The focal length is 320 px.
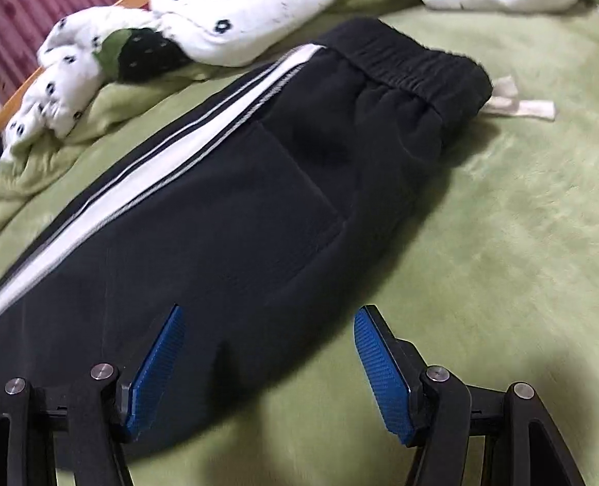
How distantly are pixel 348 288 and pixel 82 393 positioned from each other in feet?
0.36

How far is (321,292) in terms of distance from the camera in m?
0.14

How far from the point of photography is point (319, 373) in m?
0.13

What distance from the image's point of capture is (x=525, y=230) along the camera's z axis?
0.413ft

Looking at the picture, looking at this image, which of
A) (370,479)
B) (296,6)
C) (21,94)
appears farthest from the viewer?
(21,94)

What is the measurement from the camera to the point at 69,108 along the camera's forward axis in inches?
17.70

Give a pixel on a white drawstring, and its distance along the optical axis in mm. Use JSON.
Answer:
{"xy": [522, 107], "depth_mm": 171}

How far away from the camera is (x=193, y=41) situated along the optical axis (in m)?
0.40

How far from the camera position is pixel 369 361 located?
97 mm

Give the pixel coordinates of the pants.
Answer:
(223,207)

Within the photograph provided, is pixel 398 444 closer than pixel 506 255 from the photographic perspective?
Yes

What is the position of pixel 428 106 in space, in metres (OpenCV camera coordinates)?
(0.069, -0.070, 0.146)

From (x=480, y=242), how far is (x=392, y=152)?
6.1cm

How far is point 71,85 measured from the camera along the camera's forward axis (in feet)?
1.40

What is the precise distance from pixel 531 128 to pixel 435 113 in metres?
0.08

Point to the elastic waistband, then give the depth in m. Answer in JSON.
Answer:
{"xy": [409, 68], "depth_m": 0.155}

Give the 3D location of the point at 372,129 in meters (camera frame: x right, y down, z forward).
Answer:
(0.038, -0.057, 0.152)

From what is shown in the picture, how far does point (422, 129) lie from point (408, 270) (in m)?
0.07

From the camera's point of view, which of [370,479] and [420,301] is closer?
[370,479]

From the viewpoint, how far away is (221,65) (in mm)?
423
